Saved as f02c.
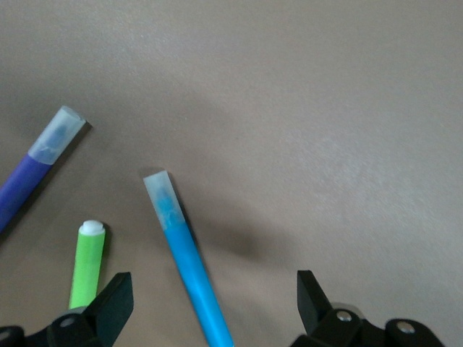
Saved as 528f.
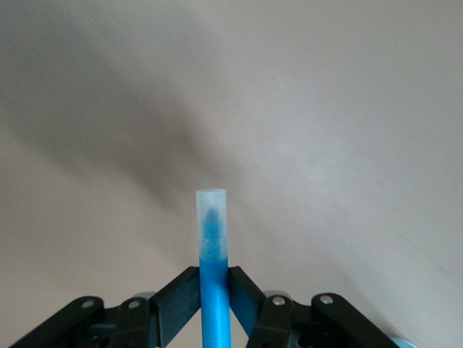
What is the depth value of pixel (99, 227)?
~24.5 cm

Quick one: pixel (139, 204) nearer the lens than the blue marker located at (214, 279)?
no

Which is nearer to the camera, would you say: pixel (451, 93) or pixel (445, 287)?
pixel (451, 93)

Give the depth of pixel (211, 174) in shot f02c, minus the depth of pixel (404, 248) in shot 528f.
-8.8 cm

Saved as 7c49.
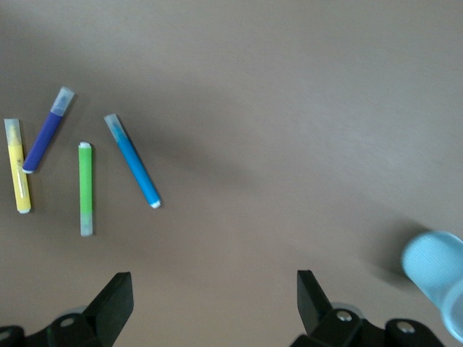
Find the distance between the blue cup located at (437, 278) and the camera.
~30.4 cm

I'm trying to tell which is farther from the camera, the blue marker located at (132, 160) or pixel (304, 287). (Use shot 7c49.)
the blue marker located at (132, 160)

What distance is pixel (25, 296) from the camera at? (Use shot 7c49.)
~44.0 cm

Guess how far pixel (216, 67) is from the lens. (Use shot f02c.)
~16.9 cm

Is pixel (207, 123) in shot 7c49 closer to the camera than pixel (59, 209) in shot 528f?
no

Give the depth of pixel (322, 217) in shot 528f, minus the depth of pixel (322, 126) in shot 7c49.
-8.8 cm

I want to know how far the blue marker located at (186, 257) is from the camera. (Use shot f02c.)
~17.3 cm

